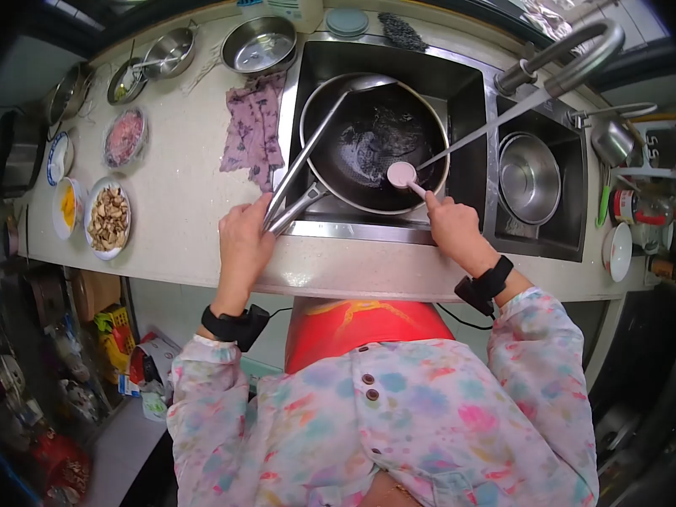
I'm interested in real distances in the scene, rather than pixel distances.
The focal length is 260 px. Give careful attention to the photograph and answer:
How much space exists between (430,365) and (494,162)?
0.40m

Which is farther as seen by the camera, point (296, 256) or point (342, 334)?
point (296, 256)

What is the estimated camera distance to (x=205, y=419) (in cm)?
21.4

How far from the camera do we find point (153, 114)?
0.38 m

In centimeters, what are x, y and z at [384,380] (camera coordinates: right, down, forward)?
(4.1, 11.0, 20.4)

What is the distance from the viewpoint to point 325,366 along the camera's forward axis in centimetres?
22.9

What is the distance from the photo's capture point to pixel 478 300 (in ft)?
1.14

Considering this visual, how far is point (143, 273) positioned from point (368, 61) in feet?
2.37

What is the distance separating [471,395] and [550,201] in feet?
1.91

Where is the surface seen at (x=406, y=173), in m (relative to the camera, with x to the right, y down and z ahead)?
(0.144, -0.170, 0.521)

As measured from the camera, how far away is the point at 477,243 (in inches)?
12.86

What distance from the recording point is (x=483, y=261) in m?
0.31

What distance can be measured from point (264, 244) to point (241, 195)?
5.31 inches

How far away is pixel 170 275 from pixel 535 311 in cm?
61.2

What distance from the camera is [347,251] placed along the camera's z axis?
431 mm

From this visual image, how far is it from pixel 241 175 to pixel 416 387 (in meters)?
0.40

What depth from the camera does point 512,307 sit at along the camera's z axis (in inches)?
11.02

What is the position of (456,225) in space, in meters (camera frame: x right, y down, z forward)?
(0.171, -0.041, 0.346)

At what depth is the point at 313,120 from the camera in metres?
0.44
